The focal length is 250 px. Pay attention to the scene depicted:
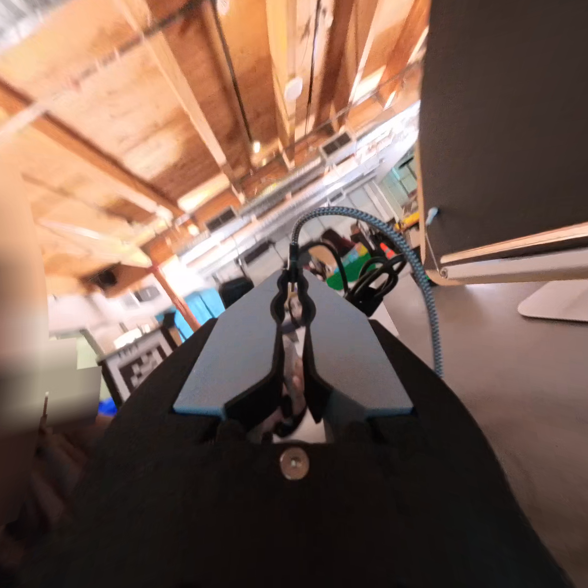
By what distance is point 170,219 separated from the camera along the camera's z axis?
4504mm

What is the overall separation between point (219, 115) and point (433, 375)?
4.336m

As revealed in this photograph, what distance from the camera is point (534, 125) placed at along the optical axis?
0.623ft

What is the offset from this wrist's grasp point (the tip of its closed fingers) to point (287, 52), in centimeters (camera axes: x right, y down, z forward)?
(-7.5, -265.2, 256.9)

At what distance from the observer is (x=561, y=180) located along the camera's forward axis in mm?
174

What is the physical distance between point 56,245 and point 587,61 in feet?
15.185

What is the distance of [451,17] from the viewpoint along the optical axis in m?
0.285

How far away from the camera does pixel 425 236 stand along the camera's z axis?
0.332 metres

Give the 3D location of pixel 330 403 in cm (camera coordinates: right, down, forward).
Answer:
(1.0, 3.0, 6.9)

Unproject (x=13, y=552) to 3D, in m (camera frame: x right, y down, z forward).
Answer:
(-0.300, 0.276, 0.264)

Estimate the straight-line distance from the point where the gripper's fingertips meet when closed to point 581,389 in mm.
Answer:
221

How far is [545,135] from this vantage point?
18.3cm

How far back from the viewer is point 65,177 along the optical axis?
286.6cm

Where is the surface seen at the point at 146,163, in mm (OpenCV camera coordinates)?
(-2037, -1799, 3414)

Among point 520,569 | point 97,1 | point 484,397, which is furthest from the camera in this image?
point 97,1

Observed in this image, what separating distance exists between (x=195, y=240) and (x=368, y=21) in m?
4.097

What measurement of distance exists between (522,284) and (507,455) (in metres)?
0.269

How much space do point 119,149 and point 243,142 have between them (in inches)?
78.80

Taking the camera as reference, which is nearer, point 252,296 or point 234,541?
point 234,541

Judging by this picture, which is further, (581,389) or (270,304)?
(581,389)

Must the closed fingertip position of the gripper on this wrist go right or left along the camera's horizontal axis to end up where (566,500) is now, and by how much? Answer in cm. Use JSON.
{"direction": "right", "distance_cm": 14.5}

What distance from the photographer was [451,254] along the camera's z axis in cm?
28.5

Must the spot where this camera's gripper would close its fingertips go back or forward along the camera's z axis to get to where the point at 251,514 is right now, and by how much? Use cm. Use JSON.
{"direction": "back", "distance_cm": 11.0}

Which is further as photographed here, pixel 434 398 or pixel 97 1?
pixel 97 1

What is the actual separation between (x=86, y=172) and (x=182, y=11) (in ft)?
5.881

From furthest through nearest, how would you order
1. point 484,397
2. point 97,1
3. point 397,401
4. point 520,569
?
point 97,1
point 484,397
point 397,401
point 520,569

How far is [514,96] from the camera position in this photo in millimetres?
205
